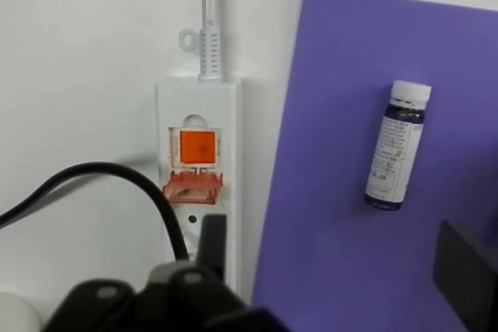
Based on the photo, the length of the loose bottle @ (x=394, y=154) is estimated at 8cm.
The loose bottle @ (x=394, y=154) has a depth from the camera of 32cm.
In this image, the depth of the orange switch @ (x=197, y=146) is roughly 32cm.
